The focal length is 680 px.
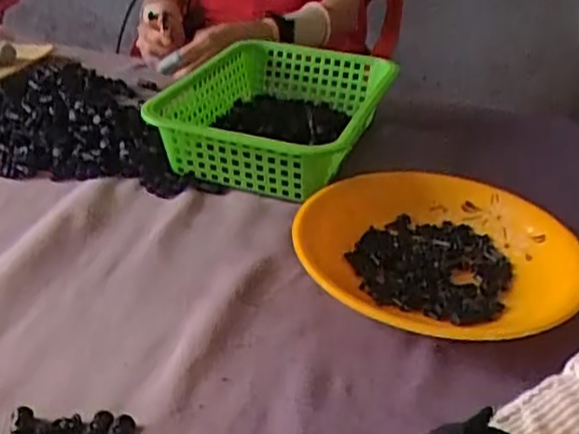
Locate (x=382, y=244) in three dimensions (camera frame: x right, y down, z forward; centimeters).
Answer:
(8.7, 2.6, 63.3)

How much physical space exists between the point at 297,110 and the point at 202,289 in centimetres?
28.4

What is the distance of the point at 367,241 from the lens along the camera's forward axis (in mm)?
633

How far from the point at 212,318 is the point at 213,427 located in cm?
10.2

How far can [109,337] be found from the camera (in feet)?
1.699

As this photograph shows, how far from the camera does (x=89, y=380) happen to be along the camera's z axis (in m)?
0.477

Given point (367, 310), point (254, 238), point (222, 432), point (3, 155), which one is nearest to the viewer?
point (222, 432)

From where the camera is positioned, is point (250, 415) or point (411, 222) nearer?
point (250, 415)

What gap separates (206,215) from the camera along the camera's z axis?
67.2 cm

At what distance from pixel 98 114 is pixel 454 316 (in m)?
0.453

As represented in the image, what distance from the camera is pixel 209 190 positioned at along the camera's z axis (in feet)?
2.297

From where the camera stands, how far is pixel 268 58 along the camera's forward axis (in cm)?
89.9

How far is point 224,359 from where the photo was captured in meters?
0.498

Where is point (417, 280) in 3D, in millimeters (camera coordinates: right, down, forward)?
(110, 55, 588)

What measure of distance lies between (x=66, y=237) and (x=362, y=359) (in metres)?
0.283

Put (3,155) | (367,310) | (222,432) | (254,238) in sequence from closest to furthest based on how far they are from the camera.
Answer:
1. (222,432)
2. (367,310)
3. (254,238)
4. (3,155)

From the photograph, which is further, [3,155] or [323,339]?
[3,155]

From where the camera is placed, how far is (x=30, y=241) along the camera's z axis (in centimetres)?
58.5

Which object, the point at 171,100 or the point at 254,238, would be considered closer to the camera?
the point at 254,238

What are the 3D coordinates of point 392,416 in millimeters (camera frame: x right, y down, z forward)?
(71, 139, 472)

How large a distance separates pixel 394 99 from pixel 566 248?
295 mm

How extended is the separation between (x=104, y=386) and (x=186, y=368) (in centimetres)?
5.8

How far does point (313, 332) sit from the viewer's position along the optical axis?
543 mm
